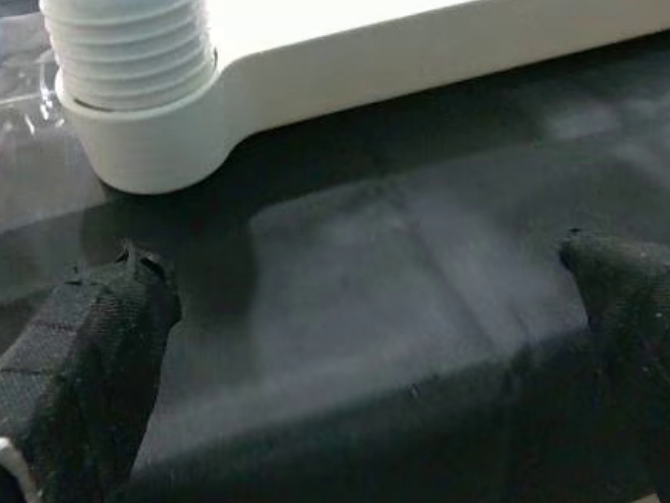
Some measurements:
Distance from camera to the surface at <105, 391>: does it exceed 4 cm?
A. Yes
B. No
A.

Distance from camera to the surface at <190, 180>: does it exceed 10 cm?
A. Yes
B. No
A.

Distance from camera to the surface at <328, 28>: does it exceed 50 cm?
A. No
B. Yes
A.

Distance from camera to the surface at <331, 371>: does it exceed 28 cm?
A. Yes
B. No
B.

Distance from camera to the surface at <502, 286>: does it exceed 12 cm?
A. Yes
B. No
A.

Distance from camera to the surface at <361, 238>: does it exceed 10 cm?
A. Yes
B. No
A.

